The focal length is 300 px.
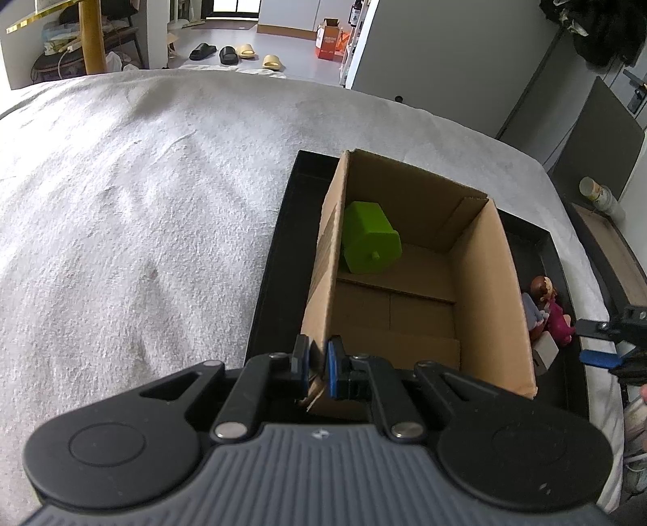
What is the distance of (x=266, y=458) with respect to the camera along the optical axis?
0.05 metres

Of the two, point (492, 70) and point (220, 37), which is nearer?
point (492, 70)

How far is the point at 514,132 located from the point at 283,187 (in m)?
1.62

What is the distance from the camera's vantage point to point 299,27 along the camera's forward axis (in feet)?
6.24

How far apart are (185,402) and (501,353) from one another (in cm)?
22.6

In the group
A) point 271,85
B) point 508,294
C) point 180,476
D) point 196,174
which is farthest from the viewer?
point 271,85

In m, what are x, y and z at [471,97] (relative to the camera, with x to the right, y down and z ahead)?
(0.810, -0.926, 1.264)

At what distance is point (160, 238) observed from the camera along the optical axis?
0.28 metres

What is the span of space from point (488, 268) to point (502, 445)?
9.15 inches

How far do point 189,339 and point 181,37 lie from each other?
2668mm

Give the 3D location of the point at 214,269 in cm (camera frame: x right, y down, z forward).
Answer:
(-9.6, -0.1, 26.7)

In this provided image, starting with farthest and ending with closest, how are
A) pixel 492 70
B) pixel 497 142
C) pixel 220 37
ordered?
pixel 220 37 → pixel 492 70 → pixel 497 142

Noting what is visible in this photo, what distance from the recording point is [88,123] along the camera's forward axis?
1.207ft

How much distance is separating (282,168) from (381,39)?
124.4cm

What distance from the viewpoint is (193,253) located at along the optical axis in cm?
27.2

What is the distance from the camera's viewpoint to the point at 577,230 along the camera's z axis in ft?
1.67

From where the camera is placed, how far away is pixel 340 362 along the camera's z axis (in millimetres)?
108

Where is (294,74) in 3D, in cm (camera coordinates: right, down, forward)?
(-14.6, -117.9, 152.9)

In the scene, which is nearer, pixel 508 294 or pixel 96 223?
pixel 508 294

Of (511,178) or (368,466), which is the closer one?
(368,466)

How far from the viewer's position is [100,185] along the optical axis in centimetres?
30.1

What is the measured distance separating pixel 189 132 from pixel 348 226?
11.77 inches

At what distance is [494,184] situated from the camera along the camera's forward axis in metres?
0.47
